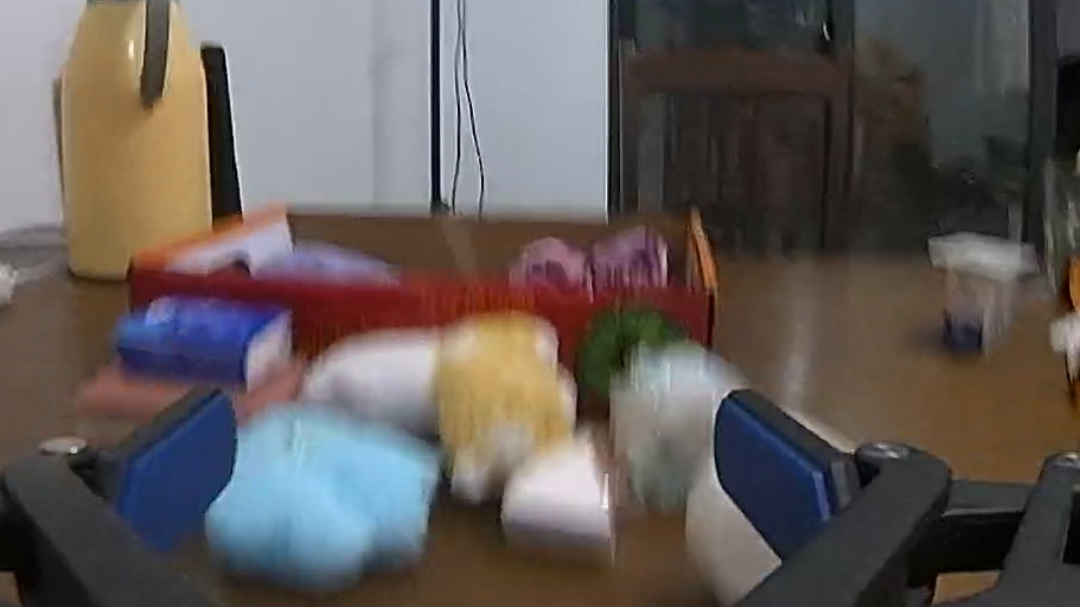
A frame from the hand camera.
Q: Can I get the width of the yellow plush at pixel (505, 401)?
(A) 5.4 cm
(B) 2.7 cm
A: A
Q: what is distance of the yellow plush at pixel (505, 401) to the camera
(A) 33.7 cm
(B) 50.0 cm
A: A
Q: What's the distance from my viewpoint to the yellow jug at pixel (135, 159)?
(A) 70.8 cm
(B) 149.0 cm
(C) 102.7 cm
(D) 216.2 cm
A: A
